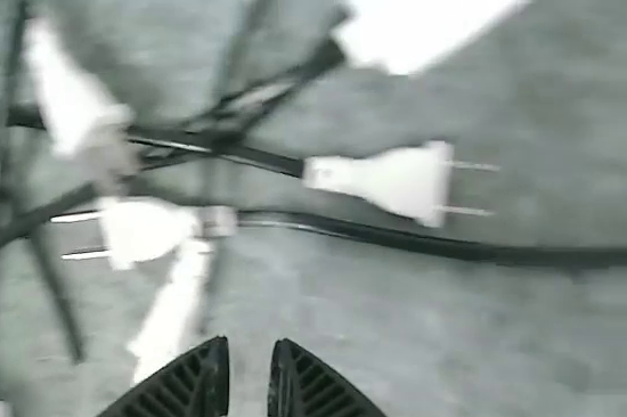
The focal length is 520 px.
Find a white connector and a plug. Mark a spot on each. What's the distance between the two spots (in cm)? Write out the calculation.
White connector: at (402, 39), depth ≈ 16.0 cm
Plug: at (405, 181), depth ≈ 16.2 cm
Difference in the image plane ≈ 4.4 cm
Depth difference = 16.2 − 16.0 = 0.2 cm
Straight-line distance = √(difference in the image plane² + depth difference²) = √(4.4² + 0.2²) = 4.4 cm
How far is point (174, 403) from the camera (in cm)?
10.4
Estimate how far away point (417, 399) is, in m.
0.175
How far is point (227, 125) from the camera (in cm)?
17.3
